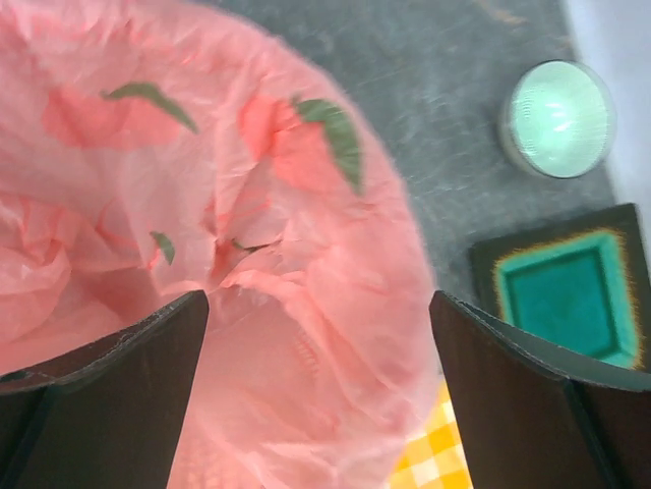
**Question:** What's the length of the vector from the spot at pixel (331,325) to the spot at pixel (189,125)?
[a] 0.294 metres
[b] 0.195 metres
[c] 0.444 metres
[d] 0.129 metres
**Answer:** [d] 0.129 metres

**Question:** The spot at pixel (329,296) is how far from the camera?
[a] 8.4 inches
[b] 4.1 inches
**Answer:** [a] 8.4 inches

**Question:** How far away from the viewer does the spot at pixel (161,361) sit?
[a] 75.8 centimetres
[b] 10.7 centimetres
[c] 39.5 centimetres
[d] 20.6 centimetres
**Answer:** [b] 10.7 centimetres

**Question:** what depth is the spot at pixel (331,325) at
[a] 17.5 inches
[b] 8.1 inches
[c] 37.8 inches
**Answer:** [b] 8.1 inches

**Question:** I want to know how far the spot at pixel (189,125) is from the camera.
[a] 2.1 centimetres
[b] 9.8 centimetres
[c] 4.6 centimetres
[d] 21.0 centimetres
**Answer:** [d] 21.0 centimetres

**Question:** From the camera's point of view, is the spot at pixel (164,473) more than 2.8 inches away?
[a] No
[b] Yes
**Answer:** [b] Yes

